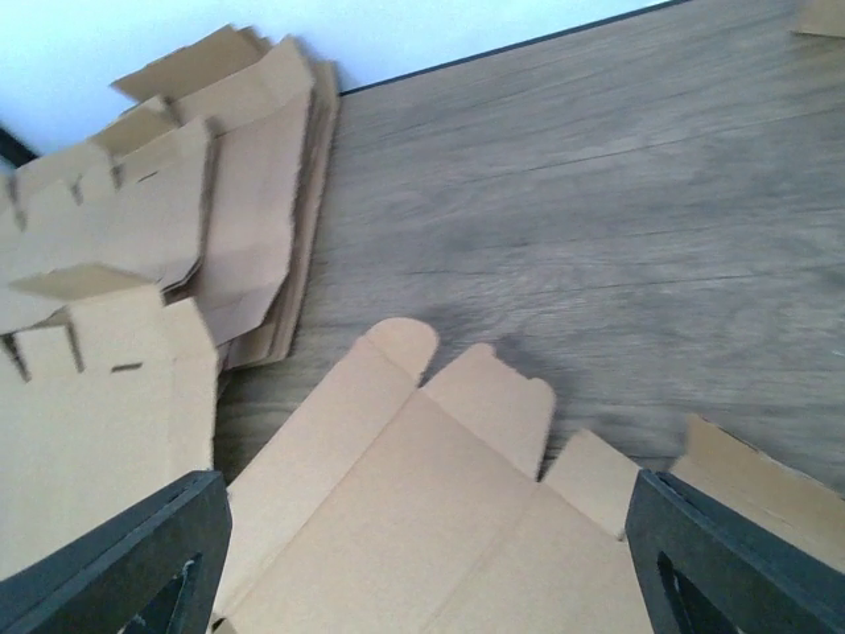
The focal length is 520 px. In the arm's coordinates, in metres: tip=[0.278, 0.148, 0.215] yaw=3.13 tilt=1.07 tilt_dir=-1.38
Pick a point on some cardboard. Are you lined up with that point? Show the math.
Cardboard: pixel (391, 505)
Going straight down, the gripper lands at: (574, 605)
Error right in the image ≈ -0.100 m
Error up in the image ≈ 0.056 m
Image right, in the arm's axes = (cos(yaw), sin(yaw)) = (cos(3.13), sin(3.13)) = (-1.000, 0.012)
Image up, in the arm's axes = (-sin(yaw), cos(yaw)) = (-0.012, -1.000)
Move = error right * image right + error up * image up = -0.100 * (-1.000, 0.012) + 0.056 * (-0.012, -1.000) = (0.099, -0.057) m
New position = tip + move = (0.278, 0.148) + (0.099, -0.057) = (0.377, 0.091) m
Distance to move = sqrt(0.099^2 + (-0.057)^2) = 0.114 m
Lined up (within 0.02 m)? 0.114 >= 0.02, so no
